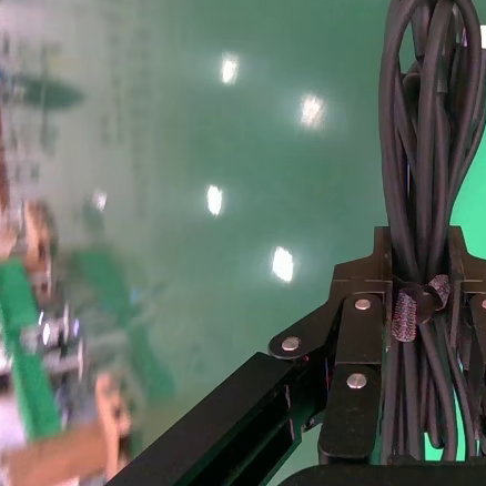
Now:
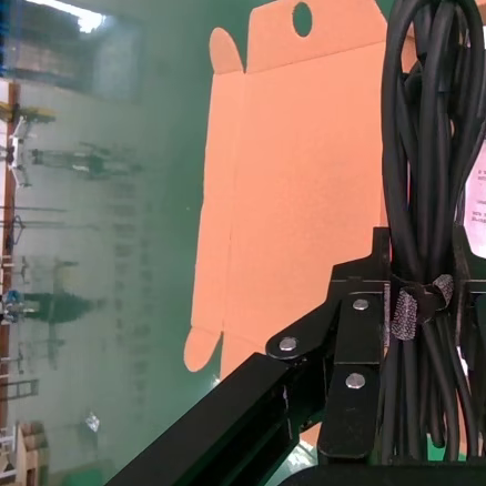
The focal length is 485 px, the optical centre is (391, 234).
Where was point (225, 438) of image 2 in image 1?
on the gripper
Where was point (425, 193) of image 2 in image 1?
moved
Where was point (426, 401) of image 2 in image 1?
moved
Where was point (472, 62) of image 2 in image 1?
moved
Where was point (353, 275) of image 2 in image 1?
on the gripper
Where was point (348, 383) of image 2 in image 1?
on the gripper
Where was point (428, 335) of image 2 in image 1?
moved
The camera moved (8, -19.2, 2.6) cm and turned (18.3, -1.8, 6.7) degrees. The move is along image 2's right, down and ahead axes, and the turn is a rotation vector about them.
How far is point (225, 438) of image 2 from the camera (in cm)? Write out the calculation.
Match in image 1: it moves with the camera, so can't triangulate
Depth by eye ~ 8.5 cm
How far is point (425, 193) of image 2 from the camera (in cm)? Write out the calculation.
Match in image 1: it moved, so can't triangulate
Depth by eye ~ 14.7 cm
